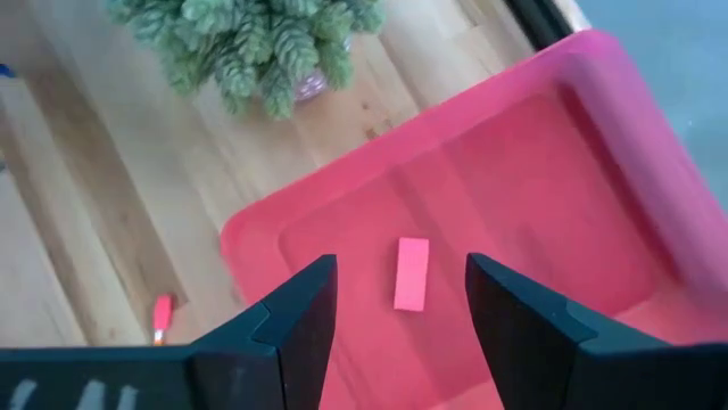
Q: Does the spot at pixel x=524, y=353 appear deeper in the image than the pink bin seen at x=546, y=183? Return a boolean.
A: False
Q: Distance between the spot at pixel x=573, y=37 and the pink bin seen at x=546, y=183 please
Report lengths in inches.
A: 4.0
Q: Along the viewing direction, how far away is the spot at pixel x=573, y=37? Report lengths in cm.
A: 21.1
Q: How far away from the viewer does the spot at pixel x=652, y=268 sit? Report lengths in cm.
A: 26.0
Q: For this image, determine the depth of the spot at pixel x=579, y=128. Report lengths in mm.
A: 271
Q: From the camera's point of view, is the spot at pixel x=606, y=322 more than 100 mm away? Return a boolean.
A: False
